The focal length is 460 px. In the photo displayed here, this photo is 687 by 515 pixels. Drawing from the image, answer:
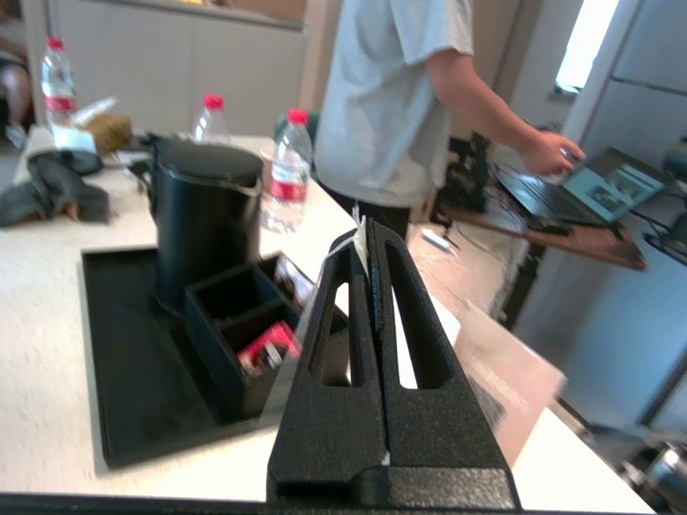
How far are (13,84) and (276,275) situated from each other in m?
4.15

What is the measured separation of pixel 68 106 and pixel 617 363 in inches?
67.48

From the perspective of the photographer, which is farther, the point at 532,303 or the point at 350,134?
the point at 532,303

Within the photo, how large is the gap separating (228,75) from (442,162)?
1390 millimetres

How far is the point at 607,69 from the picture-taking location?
60.82 inches

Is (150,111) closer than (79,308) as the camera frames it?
No

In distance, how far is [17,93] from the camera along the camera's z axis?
11.750 ft

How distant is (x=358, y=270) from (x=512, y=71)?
3193 millimetres

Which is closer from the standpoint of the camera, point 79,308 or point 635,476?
point 79,308

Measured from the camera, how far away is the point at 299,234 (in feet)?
2.72

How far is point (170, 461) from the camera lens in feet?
1.30

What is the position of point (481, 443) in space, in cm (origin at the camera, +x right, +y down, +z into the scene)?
(2.1, 2.8, 7.1)

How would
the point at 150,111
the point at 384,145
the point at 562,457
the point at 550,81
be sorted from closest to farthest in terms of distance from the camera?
the point at 562,457 → the point at 384,145 → the point at 150,111 → the point at 550,81

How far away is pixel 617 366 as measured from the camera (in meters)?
1.48

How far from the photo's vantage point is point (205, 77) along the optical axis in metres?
2.08

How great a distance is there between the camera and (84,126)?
968 millimetres

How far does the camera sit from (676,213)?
1.17 metres

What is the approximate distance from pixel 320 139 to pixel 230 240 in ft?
2.26

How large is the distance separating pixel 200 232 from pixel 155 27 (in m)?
1.80

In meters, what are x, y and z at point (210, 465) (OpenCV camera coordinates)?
(-0.117, 0.183, 0.402)

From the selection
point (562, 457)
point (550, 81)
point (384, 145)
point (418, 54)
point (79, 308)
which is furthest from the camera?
point (550, 81)

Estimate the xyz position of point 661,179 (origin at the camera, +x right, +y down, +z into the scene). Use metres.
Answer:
(0.813, -0.199, 1.199)

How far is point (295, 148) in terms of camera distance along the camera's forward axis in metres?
0.79
